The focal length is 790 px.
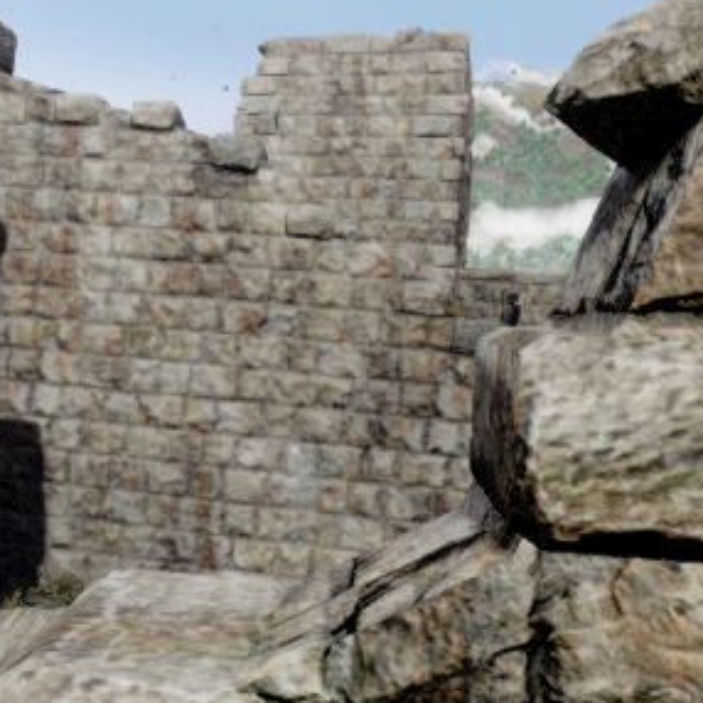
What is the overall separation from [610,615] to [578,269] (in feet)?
3.37

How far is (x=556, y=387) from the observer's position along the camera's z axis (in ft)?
5.94

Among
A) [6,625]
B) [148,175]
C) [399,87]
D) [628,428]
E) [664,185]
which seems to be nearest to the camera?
[628,428]

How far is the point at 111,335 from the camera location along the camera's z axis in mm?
11076

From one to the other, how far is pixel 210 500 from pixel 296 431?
1.57 meters

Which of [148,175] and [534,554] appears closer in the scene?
[534,554]

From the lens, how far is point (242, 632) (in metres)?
2.17

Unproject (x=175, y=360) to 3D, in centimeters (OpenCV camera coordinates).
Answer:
(-257, 11, 1106)

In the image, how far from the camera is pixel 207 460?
11080mm

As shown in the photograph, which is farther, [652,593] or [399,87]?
[399,87]

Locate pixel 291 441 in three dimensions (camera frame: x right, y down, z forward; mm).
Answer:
(-910, 1243, 11082)

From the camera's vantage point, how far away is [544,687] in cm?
186

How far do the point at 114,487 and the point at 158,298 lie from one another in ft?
9.19

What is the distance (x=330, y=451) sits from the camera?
1109 cm

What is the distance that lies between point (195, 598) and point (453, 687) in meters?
0.87

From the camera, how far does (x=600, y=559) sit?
1.85m

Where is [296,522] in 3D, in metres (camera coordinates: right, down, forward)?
(-0.84, 2.37, 11.09)

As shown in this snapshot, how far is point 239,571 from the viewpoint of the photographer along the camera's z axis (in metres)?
11.1

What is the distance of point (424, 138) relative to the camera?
1560cm

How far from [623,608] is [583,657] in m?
0.14

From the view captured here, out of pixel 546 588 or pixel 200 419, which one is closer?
pixel 546 588

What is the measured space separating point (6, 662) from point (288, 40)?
1317cm

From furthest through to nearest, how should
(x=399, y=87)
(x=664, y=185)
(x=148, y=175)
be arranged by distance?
(x=399, y=87)
(x=148, y=175)
(x=664, y=185)
